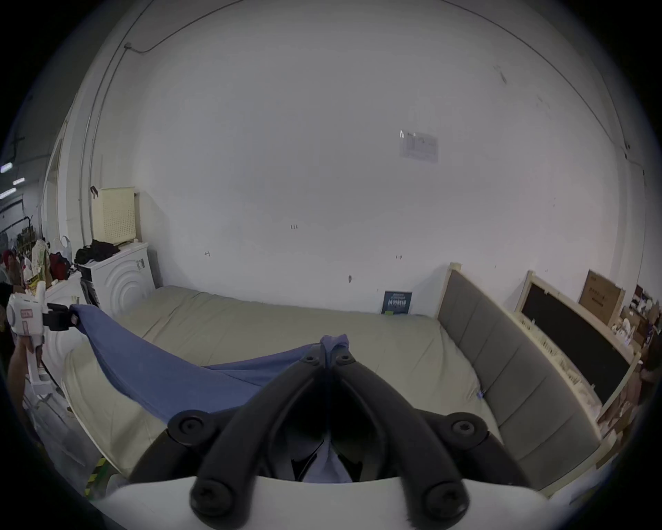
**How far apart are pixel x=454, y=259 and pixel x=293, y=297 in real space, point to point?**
approx. 103.6 cm

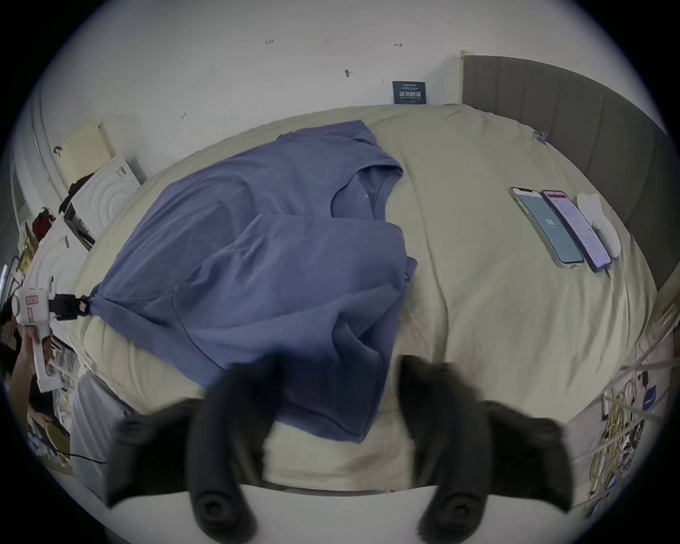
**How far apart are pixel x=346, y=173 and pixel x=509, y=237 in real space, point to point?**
approx. 22.3 cm

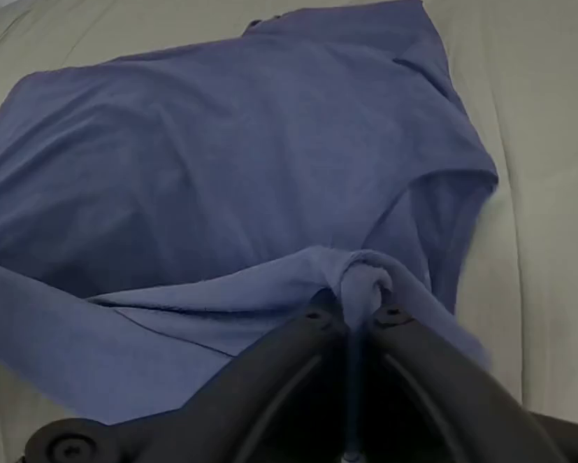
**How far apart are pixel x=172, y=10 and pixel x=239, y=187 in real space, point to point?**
approx. 42.8 cm

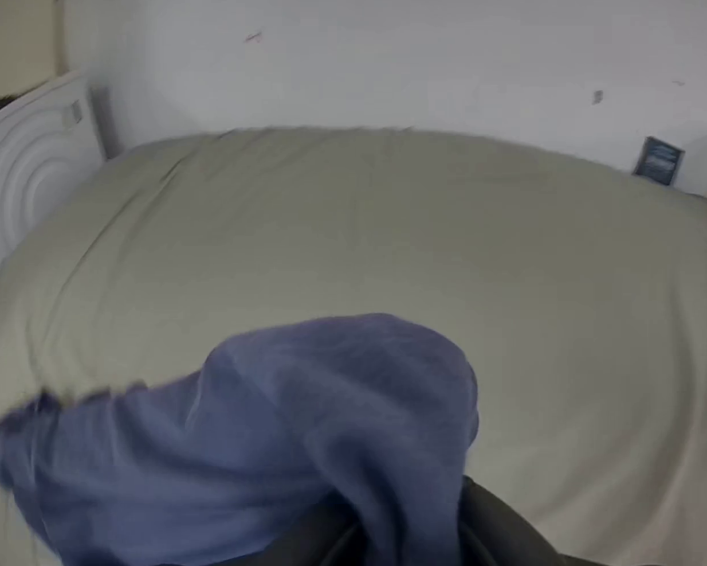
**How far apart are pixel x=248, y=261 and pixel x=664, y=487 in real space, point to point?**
approx. 51.4 cm

